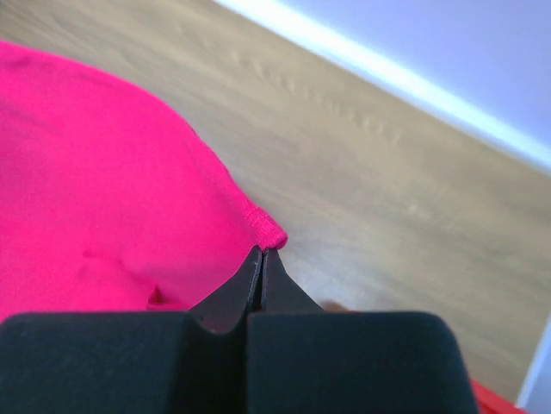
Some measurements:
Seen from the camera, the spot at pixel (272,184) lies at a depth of 16.0 inches.
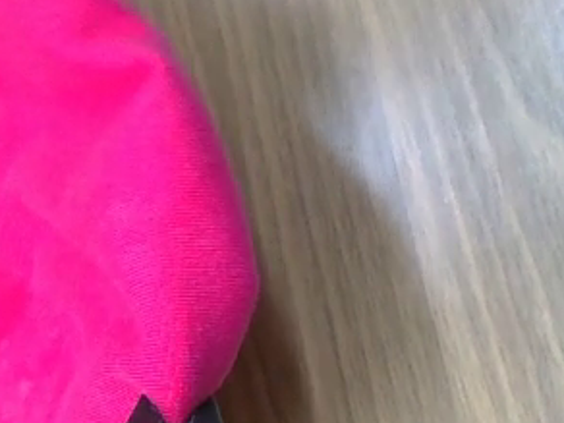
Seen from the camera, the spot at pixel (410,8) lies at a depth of 9.0 inches.
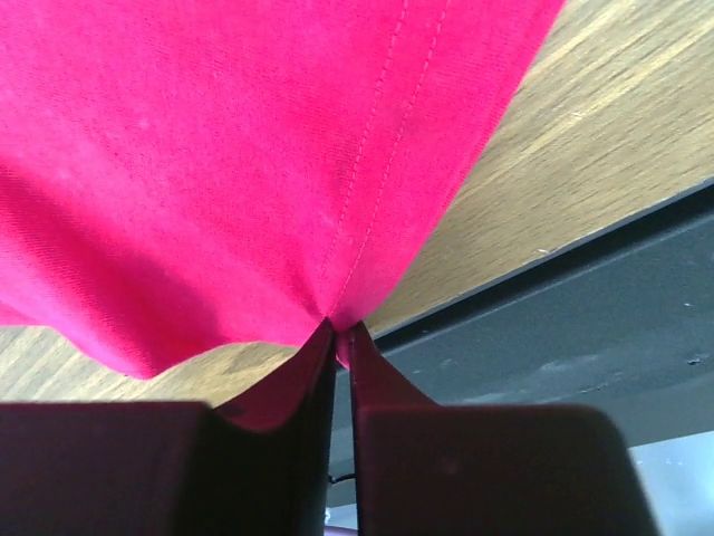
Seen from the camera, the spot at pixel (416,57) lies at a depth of 3.3 inches.
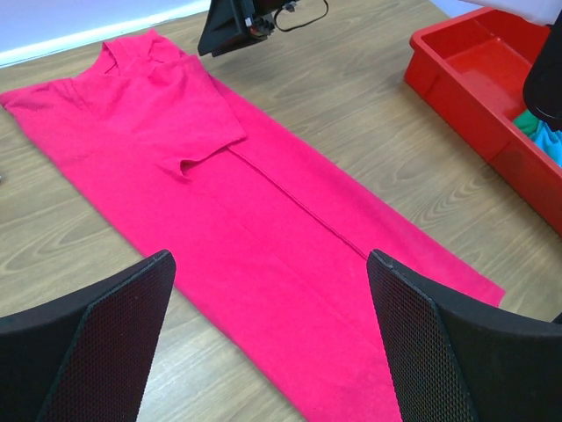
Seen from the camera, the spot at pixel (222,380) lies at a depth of 13.7 inches.
